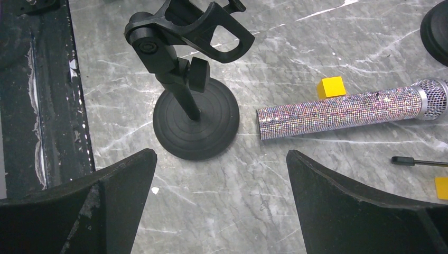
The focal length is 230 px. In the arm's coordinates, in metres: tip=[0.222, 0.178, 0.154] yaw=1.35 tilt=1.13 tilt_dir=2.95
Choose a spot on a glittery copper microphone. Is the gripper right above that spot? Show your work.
Glittery copper microphone: pixel (417, 100)
Spot straight below the gripper: (232, 170)
Gap right in the image ≈ 0.212 m
Gap up in the image ≈ 0.072 m
Image right, in the arm's axes = (cos(yaw), sin(yaw)) = (cos(1.35), sin(1.35)) = (0.219, 0.976)
Image up, in the arm's axes = (-sin(yaw), cos(yaw)) = (-0.976, 0.219)
Move = gap right * image right + gap up * image up = 0.212 * (0.219, 0.976) + 0.072 * (-0.976, 0.219) = (-0.024, 0.223) m
Goal = tip + move = (0.222, 0.178) + (-0.024, 0.223) = (0.198, 0.401) m
Length of the move = sqrt((-0.024)^2 + 0.223^2) = 0.224 m
Lined up (within 0.02 m)? 0.224 >= 0.02, so no
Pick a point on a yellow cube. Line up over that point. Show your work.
Yellow cube: pixel (330, 87)
Spot straight below the gripper: (232, 170)
Gap right in the image ≈ 0.125 m
Gap up in the image ≈ 0.100 m
Image right, in the arm's axes = (cos(yaw), sin(yaw)) = (cos(1.35), sin(1.35)) = (0.219, 0.976)
Image up, in the arm's axes = (-sin(yaw), cos(yaw)) = (-0.976, 0.219)
Move = gap right * image right + gap up * image up = 0.125 * (0.219, 0.976) + 0.100 * (-0.976, 0.219) = (-0.070, 0.144) m
Goal = tip + move = (0.222, 0.178) + (-0.070, 0.144) = (0.152, 0.322) m
Length of the move = sqrt((-0.070)^2 + 0.144^2) = 0.160 m
Lined up to begin with (within 0.02 m)? 0.160 >= 0.02, so no
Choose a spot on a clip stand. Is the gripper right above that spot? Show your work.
Clip stand: pixel (196, 114)
Spot straight below the gripper: (232, 170)
Gap right in the image ≈ -0.041 m
Gap up in the image ≈ 0.067 m
Image right, in the arm's axes = (cos(yaw), sin(yaw)) = (cos(1.35), sin(1.35)) = (0.219, 0.976)
Image up, in the arm's axes = (-sin(yaw), cos(yaw)) = (-0.976, 0.219)
Move = gap right * image right + gap up * image up = -0.041 * (0.219, 0.976) + 0.067 * (-0.976, 0.219) = (-0.074, -0.025) m
Goal = tip + move = (0.222, 0.178) + (-0.074, -0.025) = (0.148, 0.153) m
Length of the move = sqrt((-0.074)^2 + (-0.025)^2) = 0.078 m
Lined up (within 0.02 m)? 0.078 >= 0.02, so no
